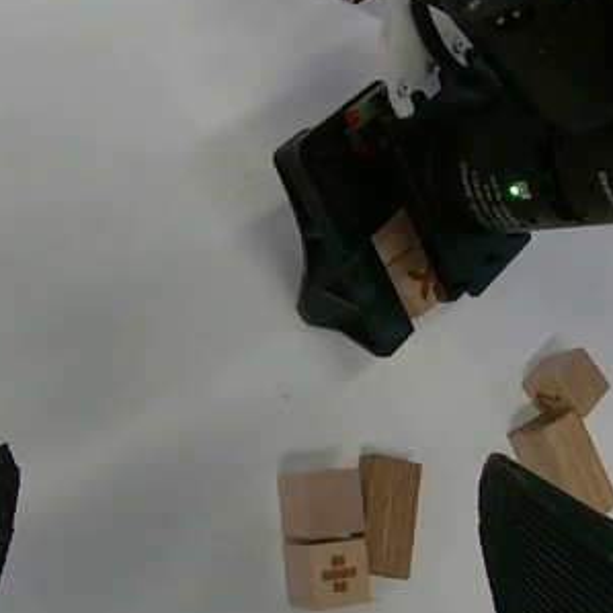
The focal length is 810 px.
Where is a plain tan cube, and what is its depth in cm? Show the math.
Position in the image: (320, 499)
Opposite edges: (282, 508), (361, 501)
Span in pixels = √((361 - 282)² + (508 - 501)²) = 79 px
Physical span ≈ 3.9 cm
Distance = focal length × physical span / span in pixels = 810 × 3.9 / 79 = 40.0 cm
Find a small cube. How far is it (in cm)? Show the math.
Position in the image: (324, 570)
Opposite edges: (288, 576), (368, 573)
Span in pixels = √((368 - 288)² + (576 - 573)²) = 80 px
Physical span ≈ 3.8 cm
Distance = focal length × physical span / span in pixels = 810 × 3.8 / 80 = 38.5 cm
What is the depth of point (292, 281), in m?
0.422
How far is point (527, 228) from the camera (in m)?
0.315
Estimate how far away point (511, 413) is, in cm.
46.4
